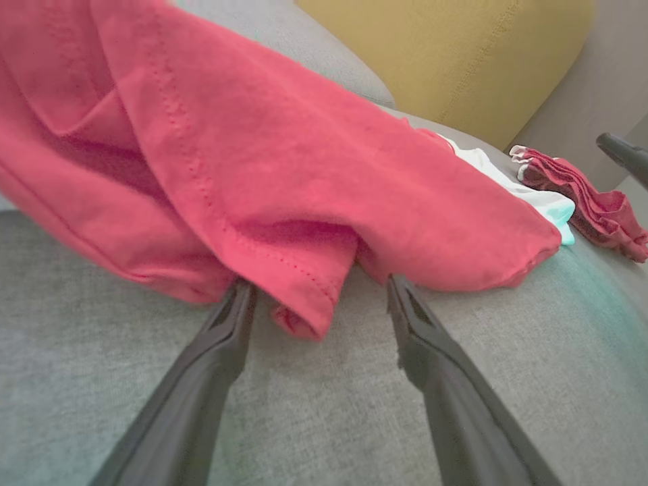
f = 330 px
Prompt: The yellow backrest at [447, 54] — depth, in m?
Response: About 0.644 meters.

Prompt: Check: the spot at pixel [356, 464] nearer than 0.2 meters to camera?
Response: Yep.

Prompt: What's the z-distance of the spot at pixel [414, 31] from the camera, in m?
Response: About 0.696 meters.

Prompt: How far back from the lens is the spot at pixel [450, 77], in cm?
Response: About 65.8 centimeters.

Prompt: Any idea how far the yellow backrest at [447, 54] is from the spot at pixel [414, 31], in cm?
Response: About 10.5 centimeters.

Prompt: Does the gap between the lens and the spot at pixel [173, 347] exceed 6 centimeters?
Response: Yep.

